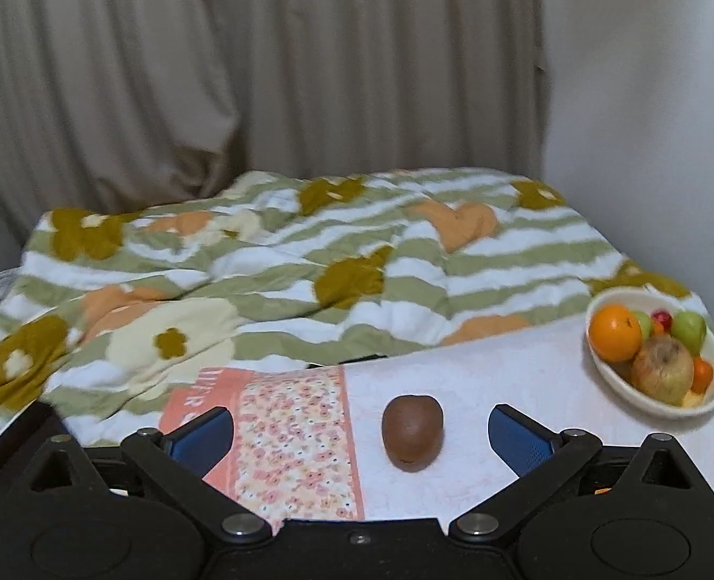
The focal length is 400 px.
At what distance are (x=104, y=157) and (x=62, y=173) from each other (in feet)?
0.699

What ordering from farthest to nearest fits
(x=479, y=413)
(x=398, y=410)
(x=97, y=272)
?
(x=97, y=272) > (x=479, y=413) > (x=398, y=410)

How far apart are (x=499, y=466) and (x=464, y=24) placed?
4.684 ft

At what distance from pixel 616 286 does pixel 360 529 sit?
77.0cm

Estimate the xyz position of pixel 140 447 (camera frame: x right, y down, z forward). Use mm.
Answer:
(-55, 39, 84)

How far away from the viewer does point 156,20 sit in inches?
35.18

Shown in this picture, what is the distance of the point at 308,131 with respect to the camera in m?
1.354

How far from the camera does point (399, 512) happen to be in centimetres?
27.9

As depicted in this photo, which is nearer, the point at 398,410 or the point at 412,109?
the point at 398,410

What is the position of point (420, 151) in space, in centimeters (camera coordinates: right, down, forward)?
(23.8, -53.2, 144.7)

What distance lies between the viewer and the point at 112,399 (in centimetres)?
62.2

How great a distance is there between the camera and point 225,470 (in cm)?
31.8

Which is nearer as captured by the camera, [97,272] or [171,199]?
[97,272]

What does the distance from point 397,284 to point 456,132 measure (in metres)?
0.952

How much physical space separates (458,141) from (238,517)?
5.158 ft

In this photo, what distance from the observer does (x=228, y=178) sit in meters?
1.331

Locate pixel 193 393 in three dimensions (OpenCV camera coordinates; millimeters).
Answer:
(-178, 110, 397)

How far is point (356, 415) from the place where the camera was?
1.183 ft

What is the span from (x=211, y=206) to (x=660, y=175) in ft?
4.307

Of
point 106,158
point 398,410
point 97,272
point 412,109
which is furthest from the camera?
point 412,109

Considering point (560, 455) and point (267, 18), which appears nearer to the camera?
point (560, 455)

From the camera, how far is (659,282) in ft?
1.985

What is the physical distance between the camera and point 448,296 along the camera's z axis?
80.7cm
